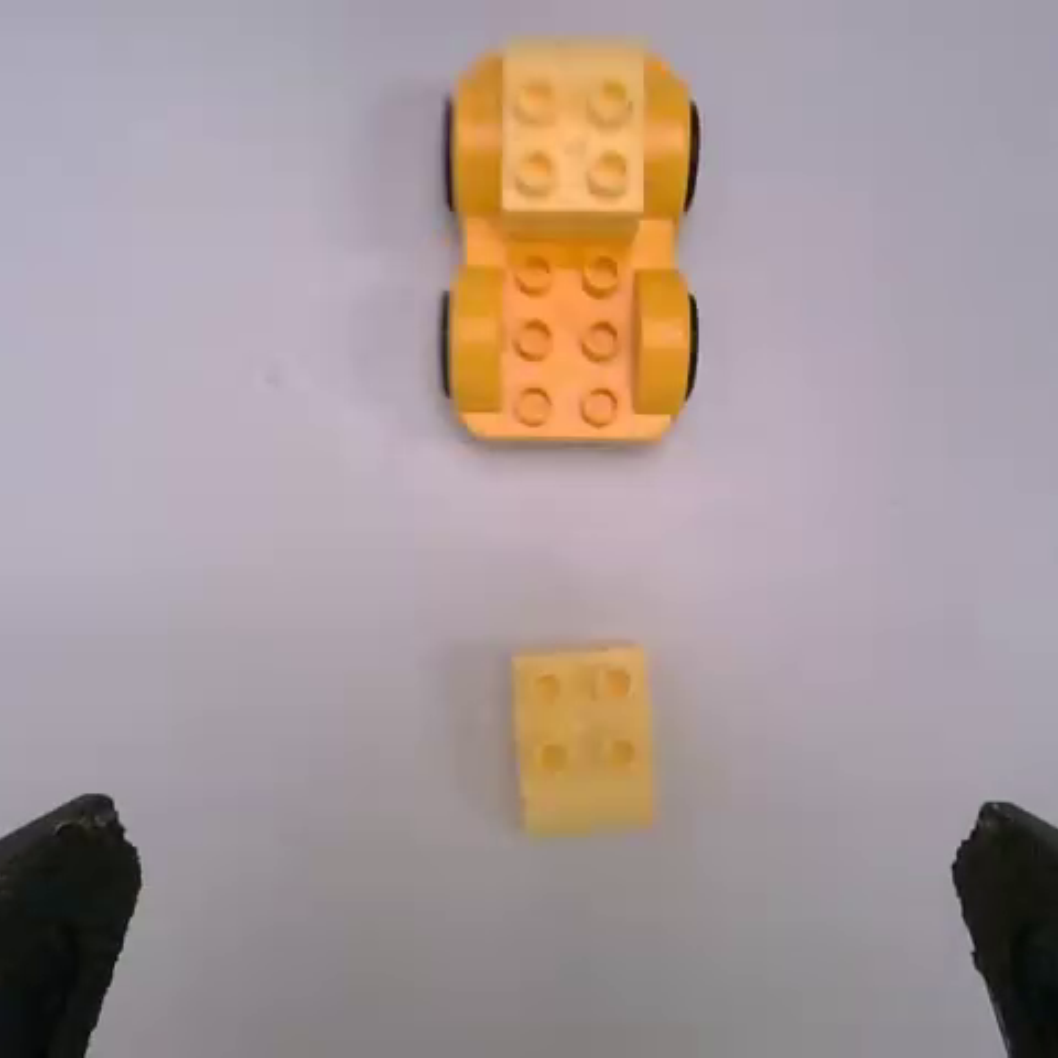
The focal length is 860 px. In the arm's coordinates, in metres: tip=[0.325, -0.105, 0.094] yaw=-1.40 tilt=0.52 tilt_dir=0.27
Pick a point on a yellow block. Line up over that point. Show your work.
Yellow block: at (580, 699)
Where the gripper would land: (570, 712)
Offset right in the image ≈ 0.002 m
Offset up in the image ≈ 0.003 m
Image right, in the arm's axes = (cos(yaw), sin(yaw)) = (cos(-1.40), sin(-1.40)) = (0.170, -0.985)
Image up, in the arm's axes = (-sin(yaw), cos(yaw)) = (0.985, 0.170)
Move = offset right × image right + offset up × image up = 0.002 × (0.170, -0.985) + 0.003 × (0.985, 0.170) = (0.003, -0.001) m
Target = tip + move = (0.325, -0.105) + (0.003, -0.001) = (0.328, -0.106) m
Length of the move = √(0.003² + (-0.001)²) = 0.003 m
Already lined up (within 0.02 m)? 0.003 < 0.02, so yes
